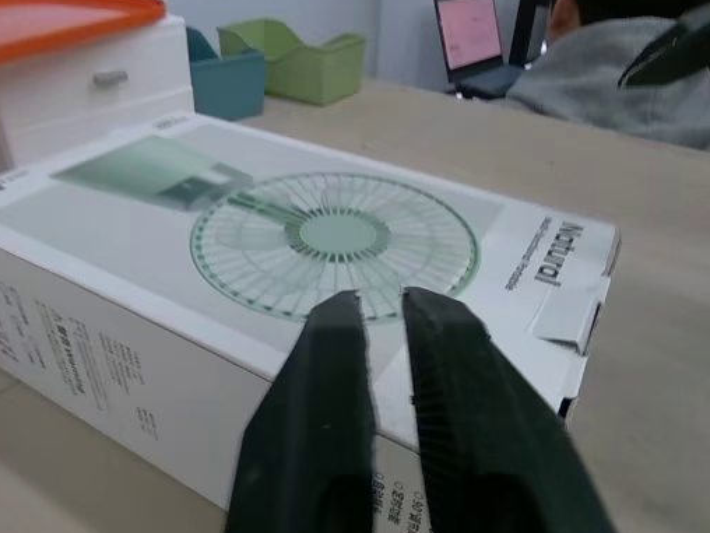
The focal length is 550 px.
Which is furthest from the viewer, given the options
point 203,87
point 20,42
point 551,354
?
point 203,87

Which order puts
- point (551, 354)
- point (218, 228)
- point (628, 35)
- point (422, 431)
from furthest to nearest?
1. point (628, 35)
2. point (218, 228)
3. point (551, 354)
4. point (422, 431)

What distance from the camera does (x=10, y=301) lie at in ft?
0.685

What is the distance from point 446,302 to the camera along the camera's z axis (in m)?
0.085

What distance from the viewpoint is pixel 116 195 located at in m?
0.234

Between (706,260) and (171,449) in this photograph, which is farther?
(706,260)

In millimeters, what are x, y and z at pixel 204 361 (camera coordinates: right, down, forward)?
(-45, 28, 163)

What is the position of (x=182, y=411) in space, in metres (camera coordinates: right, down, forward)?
(-0.057, 0.048, 0.183)

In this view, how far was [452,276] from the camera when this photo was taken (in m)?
0.198

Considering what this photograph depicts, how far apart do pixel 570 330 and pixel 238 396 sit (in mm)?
106

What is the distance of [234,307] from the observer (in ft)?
0.574

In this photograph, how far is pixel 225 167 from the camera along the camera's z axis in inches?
10.37

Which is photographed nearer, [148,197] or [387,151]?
[148,197]

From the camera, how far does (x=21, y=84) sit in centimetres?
37.6

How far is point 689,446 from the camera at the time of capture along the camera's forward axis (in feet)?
0.787

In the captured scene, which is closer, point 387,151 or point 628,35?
point 387,151

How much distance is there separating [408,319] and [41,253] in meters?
0.161

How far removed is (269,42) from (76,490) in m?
0.607

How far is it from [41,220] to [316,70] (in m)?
0.444

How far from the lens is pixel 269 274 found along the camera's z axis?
0.191 meters

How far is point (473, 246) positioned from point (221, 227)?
0.099 m

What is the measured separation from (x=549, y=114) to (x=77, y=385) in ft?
2.203

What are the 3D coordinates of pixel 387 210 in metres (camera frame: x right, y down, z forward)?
(0.014, -0.024, 0.236)
